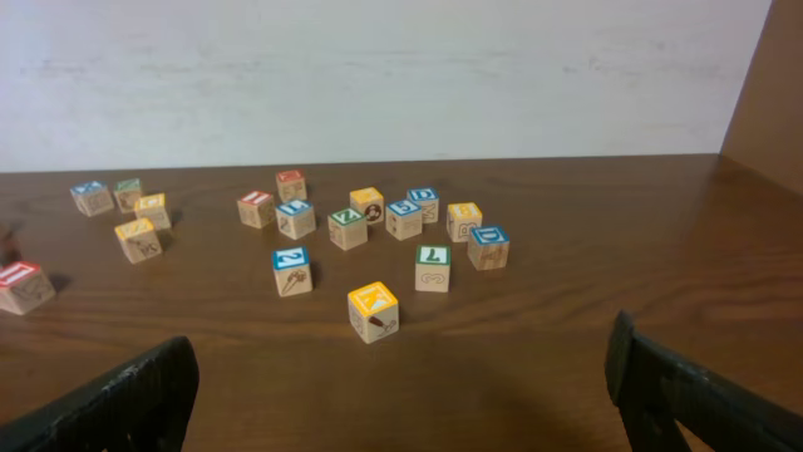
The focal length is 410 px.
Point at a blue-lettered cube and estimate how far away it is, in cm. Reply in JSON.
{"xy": [403, 215], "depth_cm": 42.3}
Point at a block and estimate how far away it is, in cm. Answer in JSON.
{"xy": [372, 300], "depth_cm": 31.0}
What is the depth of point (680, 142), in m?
0.626
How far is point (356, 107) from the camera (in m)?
0.576
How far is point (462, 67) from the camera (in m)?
0.556
